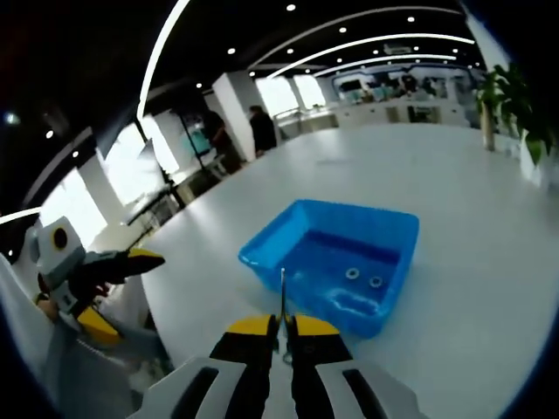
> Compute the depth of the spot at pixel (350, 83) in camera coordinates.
352.4 cm.
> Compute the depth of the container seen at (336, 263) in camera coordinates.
21.2 cm.
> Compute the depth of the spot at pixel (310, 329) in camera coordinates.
8.0 cm.
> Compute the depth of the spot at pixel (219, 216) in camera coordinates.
47.5 cm.
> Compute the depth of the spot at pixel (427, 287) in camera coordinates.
13.6 cm.
